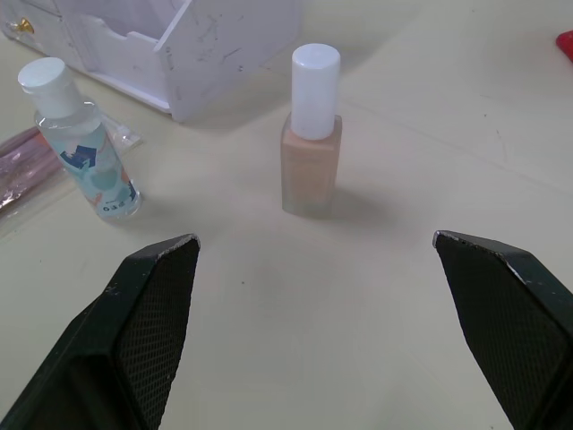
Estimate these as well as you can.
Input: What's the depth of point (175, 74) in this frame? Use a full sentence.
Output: In this image, the depth of point (175, 74) is roughly 27.2 cm.
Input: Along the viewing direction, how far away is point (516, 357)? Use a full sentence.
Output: From the lens, point (516, 357) is about 6.7 cm away.
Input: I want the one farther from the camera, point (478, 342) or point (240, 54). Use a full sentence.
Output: Between point (478, 342) and point (240, 54), the greater distance from the camera belongs to point (240, 54).
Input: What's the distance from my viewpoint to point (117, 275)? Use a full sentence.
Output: The distance between the lens and point (117, 275) is 6.8 cm.
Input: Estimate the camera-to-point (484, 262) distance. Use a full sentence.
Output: The camera sees point (484, 262) at a depth of 7.8 cm.
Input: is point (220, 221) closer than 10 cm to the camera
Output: Nope
